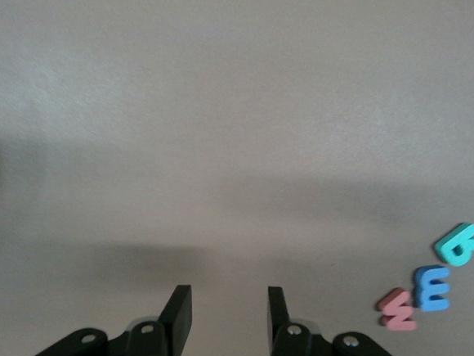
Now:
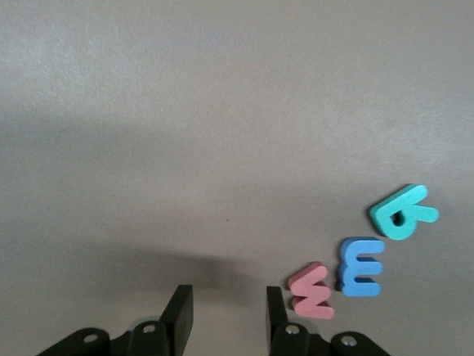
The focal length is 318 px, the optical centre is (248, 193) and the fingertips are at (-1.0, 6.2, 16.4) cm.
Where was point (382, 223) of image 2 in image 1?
[445, 255]
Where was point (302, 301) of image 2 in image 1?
[392, 318]
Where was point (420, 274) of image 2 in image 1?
out of view
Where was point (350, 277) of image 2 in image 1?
[426, 297]
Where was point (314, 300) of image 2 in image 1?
[400, 317]
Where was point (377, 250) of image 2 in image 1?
[445, 275]
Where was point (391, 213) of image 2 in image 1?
[452, 247]
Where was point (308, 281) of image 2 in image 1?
[395, 304]
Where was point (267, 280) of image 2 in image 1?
[363, 305]
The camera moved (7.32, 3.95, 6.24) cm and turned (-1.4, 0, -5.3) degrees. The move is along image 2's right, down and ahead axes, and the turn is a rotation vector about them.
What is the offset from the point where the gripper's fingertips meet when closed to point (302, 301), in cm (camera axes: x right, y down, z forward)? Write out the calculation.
Match in image 1: (392, 318)
Lens distortion: small
Without the rotation = (392, 318) rotated by (1.4, 0, 5.3) degrees = (379, 322)
Shift in x = 379 - 302 = 77 px
Pixels from centre = 379 - 248 = 131 px
Depth = (focal length * move right - pixels from centre * move ahead) / shift = (318 * 7.32 - 131 * 6.24) / 77 = (2327.76 - 817.44) / 77 = 1510.32 / 77 = 19.6 cm
Right of the camera = (x - centre x) * depth / focal length = (302 - 248) * 19.6 / 318 = 3.3 cm
Down from the camera = (y - centre y) * depth / focal length = (301 - 193) * 19.6 / 318 = 6.7 cm
Offset = (right, down, depth) - fingertips = (3.3, 6.7, 19.6) - (-1.0, 6.2, 16.4) = (4.3, 0.5, 3.2) cm
Between the fingers? no
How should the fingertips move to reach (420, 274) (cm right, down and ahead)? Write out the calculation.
Match in image 1: out of view, so can't triangulate
Depth ≈ 20.4 cm
Right of the camera ≈ 11.2 cm
Down from the camera ≈ 5.3 cm
Offset = (right, down, depth) - fingertips = (11.2, 5.3, 20.4) - (-1.0, 6.2, 16.4) = (12.2, -0.9, 4.0) cm
Between the fingers? no
